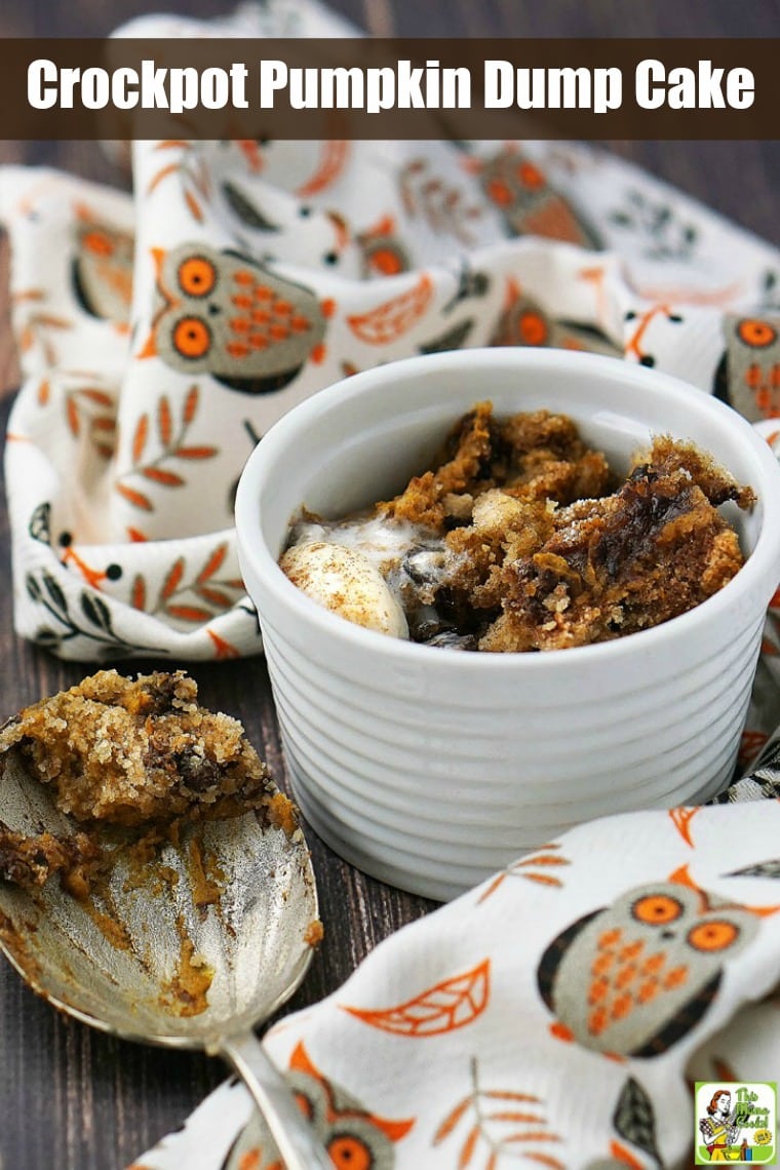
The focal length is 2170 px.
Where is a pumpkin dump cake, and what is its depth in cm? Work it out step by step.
Position in the image: (529, 540)
Edges: (283, 568), (753, 501)
Span in pixels = √((753 − 283)² + (568 − 501)²) = 475 px
True span ≈ 8.4 cm
Distance = focal length × true span / span in pixels = 2170 × 8.4 / 475 = 38.4 cm
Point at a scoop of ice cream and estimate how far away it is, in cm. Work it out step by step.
Position in the image: (345, 585)
Edges: (287, 549), (408, 628)
Span in pixels = √((408 − 287)² + (628 − 549)²) = 145 px
True span ≈ 2.5 cm
Distance = focal length × true span / span in pixels = 2170 × 2.5 / 145 = 37.4 cm
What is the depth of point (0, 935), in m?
0.363
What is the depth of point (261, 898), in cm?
37.4
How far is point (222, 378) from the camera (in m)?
0.462
